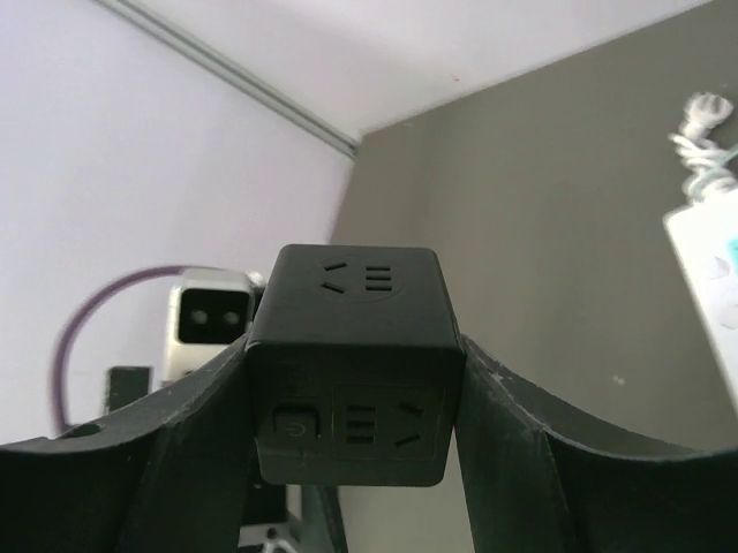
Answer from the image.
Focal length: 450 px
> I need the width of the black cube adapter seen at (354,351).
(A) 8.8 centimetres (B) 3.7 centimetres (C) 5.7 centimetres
C
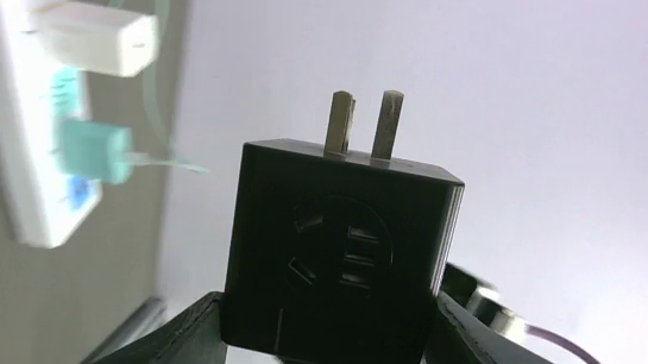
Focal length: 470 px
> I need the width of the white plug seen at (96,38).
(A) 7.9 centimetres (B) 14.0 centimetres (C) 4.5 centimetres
C
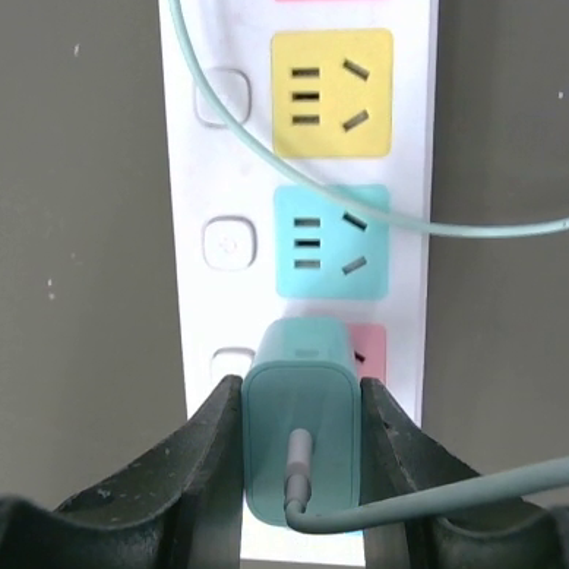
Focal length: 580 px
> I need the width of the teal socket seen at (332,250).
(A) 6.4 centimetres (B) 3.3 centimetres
B
